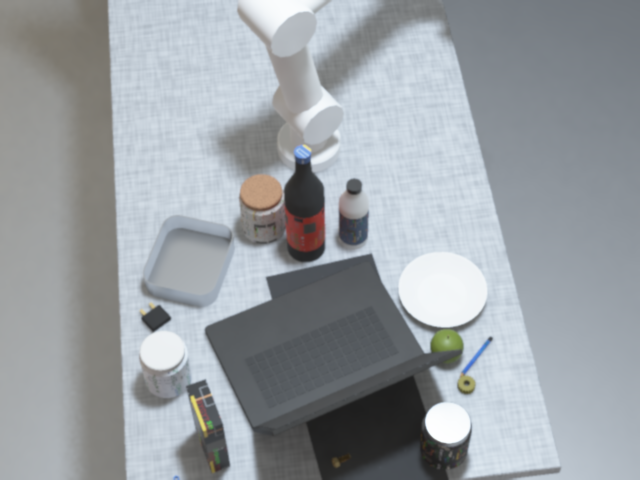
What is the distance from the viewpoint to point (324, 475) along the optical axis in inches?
84.51

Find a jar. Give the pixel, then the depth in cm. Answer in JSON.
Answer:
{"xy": [165, 364], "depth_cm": 215.5}

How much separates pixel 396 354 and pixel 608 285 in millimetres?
1182

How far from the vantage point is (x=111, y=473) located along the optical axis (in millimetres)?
2980

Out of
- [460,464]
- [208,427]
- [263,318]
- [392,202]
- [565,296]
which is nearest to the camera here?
[208,427]

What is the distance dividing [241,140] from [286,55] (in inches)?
16.22

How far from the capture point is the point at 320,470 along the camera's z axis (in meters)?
2.152

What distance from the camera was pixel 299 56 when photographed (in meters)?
2.250

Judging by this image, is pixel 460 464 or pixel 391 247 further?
pixel 391 247

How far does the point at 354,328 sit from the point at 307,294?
117mm

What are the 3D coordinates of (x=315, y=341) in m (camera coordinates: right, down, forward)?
(-0.008, 0.189, 2.284)

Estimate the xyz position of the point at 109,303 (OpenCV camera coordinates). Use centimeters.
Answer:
(-55.9, 16.8, 325.3)

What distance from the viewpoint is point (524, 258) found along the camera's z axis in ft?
10.882

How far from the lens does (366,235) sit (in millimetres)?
2401

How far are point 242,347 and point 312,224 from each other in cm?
26.4

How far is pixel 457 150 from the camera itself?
8.377ft

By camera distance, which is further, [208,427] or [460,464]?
[460,464]

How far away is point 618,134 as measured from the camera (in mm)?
3555
